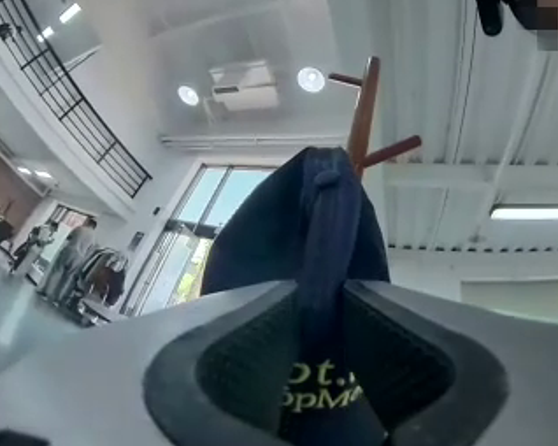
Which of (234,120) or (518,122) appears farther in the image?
(234,120)

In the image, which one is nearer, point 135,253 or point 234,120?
point 135,253

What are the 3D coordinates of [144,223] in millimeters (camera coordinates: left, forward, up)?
(2896, 5668, -113)

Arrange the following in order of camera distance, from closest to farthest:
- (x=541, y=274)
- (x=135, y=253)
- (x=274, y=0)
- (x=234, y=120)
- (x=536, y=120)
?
(x=536, y=120)
(x=541, y=274)
(x=274, y=0)
(x=135, y=253)
(x=234, y=120)

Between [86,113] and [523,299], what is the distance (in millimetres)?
8586

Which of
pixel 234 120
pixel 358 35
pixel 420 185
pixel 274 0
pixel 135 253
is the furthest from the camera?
pixel 234 120

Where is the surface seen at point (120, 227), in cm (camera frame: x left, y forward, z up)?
(355.3, 577.2, -23.3)

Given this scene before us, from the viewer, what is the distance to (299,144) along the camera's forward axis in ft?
17.540

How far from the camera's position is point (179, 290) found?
5.019 m

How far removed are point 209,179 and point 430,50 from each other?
5645 mm

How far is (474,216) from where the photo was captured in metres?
2.777

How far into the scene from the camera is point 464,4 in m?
0.979

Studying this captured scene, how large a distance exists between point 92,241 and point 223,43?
15.642ft

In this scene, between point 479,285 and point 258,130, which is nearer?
point 479,285

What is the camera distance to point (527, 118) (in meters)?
1.444

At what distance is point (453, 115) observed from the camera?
5.580 ft

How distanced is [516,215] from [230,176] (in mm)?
5505

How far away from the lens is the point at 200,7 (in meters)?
4.145

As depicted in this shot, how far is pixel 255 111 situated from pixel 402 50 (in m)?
4.807

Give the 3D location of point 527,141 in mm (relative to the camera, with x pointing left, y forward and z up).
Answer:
(-2144, 1620, 582)

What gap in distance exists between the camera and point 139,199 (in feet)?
19.923

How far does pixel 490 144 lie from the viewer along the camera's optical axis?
5.943 ft

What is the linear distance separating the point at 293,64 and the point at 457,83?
397.5cm
